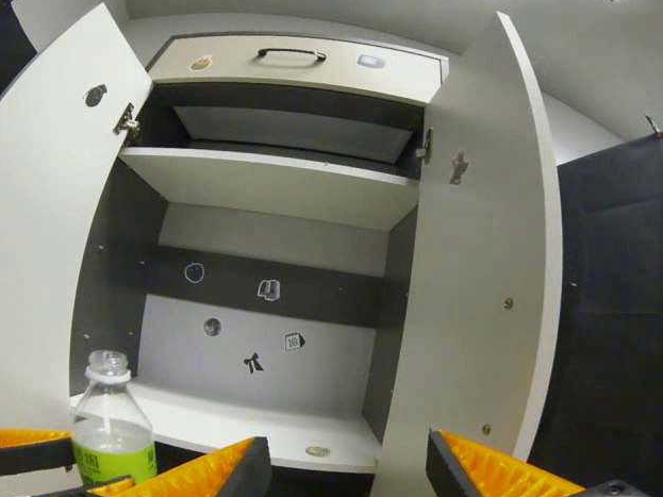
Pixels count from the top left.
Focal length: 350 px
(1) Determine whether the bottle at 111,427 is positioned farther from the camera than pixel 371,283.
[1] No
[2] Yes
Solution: [1] No
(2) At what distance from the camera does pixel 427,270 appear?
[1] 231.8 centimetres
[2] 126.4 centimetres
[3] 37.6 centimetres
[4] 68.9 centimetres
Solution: [3] 37.6 centimetres
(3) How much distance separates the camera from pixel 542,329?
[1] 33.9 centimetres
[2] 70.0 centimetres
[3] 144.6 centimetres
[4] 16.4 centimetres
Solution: [4] 16.4 centimetres
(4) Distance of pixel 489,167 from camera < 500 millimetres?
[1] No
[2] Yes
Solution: [2] Yes
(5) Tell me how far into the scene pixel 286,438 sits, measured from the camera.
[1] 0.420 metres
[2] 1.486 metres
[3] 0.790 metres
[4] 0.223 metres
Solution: [1] 0.420 metres
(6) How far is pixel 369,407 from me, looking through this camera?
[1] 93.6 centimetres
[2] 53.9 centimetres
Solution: [2] 53.9 centimetres
